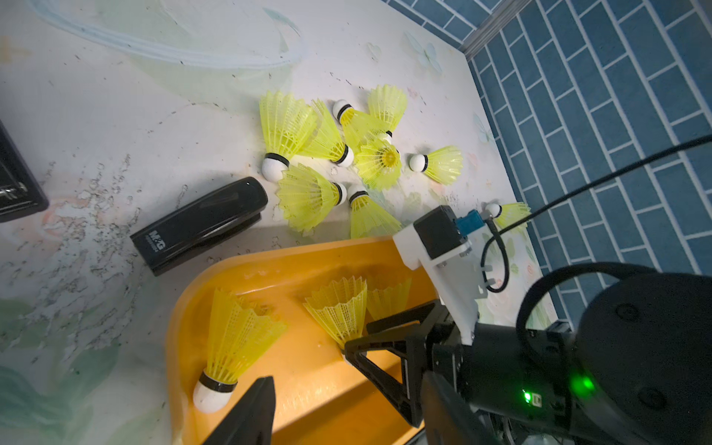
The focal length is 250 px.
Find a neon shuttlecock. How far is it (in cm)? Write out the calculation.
Pixel: (287, 118)
Opposite edges: (263, 137), (310, 135)
Size in the image = sqrt((310 - 263)**2 + (137 - 135)**2) = 47 px
True size ~ 4.9 cm
Distance = focal length * true size / size in the image = 250 * 4.9 / 47 = 26.1 cm
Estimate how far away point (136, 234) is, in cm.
17.7
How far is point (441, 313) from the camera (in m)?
0.20
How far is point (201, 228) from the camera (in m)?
0.19
